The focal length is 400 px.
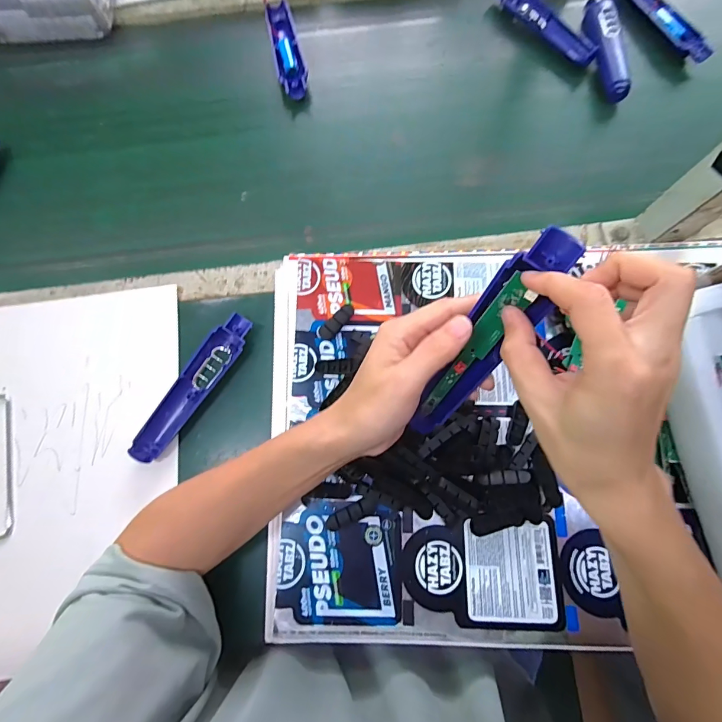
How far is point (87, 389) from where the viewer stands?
17.52 inches

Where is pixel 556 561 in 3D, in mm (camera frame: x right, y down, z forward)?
(181, 184, 375)

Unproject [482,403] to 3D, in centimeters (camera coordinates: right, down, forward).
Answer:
(12.4, 4.2, 40.5)

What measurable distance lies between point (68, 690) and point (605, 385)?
1.126 feet

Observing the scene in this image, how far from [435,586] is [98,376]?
0.409 metres

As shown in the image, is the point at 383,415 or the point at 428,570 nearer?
the point at 383,415

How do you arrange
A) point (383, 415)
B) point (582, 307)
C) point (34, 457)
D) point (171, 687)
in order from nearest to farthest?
1. point (582, 307)
2. point (383, 415)
3. point (171, 687)
4. point (34, 457)

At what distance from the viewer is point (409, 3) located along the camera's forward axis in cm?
54.0

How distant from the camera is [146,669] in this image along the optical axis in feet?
0.906

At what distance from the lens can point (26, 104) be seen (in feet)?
1.751

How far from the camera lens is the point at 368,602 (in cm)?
37.7

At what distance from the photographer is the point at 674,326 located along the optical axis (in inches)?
7.47

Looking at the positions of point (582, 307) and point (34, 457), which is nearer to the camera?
point (582, 307)

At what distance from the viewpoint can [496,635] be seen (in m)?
0.364

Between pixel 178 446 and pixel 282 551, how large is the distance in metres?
0.151

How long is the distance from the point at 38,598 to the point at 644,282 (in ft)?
1.849

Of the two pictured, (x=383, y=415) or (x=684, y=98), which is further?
(x=684, y=98)

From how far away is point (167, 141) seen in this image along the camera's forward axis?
1.717 feet

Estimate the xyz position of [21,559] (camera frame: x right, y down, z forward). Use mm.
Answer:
(-335, 194, 417)

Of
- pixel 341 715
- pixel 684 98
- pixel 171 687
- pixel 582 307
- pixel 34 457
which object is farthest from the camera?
pixel 684 98

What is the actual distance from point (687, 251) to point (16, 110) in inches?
33.92

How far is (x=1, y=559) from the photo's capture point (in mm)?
417

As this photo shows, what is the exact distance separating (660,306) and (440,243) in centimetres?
29.7
